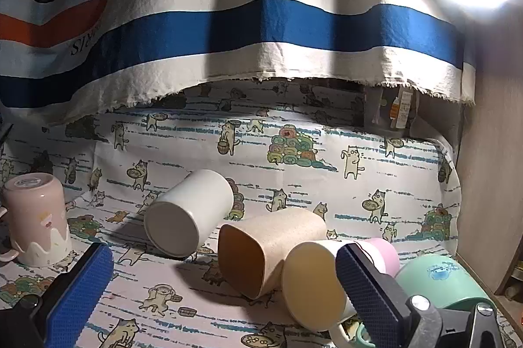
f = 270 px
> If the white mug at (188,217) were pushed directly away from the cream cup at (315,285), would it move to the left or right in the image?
left
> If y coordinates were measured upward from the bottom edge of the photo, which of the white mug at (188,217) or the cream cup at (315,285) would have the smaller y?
the cream cup
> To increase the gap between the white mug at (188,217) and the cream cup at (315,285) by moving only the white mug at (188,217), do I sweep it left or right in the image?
left
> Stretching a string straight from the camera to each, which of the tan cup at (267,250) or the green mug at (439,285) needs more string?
the tan cup
